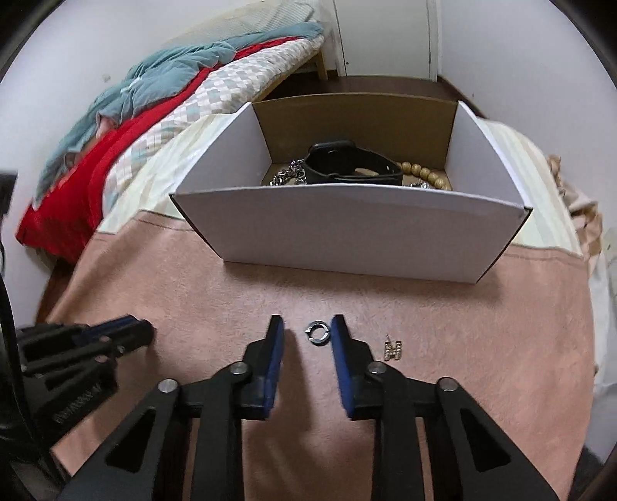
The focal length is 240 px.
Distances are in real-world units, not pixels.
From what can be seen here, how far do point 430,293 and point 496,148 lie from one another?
96mm

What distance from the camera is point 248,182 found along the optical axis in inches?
7.22

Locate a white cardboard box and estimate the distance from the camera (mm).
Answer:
(347,231), 110 mm

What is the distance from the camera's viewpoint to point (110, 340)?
10.1 cm

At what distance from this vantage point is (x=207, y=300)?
0.15m

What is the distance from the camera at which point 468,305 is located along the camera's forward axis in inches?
4.65

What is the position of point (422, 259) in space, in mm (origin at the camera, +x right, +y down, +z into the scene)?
(61, -1, 116)

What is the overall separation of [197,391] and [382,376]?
60mm

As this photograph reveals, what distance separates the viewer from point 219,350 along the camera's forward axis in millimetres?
132

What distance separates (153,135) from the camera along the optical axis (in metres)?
0.33

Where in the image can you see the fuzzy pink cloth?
(463, 328)

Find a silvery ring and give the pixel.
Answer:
(317, 332)

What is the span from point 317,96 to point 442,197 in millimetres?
136

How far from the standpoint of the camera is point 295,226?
4.49 inches

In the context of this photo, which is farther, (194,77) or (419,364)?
(194,77)

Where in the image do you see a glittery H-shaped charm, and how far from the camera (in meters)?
(393,350), 0.116 meters

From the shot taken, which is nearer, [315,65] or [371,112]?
[371,112]

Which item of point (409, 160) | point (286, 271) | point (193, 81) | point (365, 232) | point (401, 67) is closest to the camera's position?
point (365, 232)

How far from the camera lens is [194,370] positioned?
0.416ft

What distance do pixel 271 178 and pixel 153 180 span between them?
18.3cm

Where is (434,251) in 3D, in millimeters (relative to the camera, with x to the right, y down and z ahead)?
(64, -5, 107)
